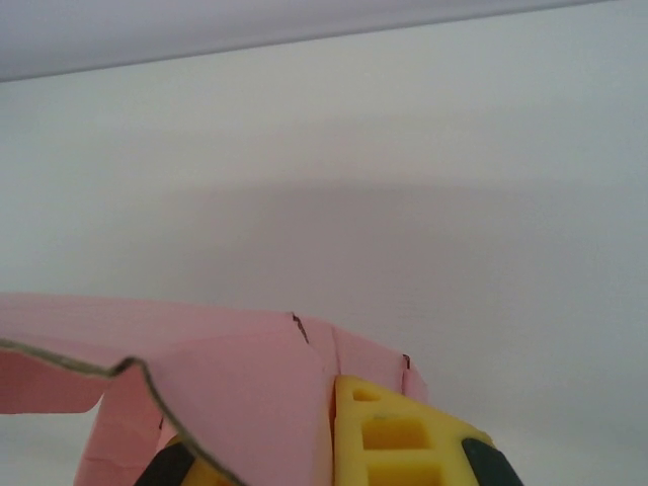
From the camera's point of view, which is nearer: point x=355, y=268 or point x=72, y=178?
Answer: point x=355, y=268
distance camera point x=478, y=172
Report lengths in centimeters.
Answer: 25.7
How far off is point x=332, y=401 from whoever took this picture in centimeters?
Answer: 7.7
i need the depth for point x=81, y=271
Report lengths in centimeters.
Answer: 31.1
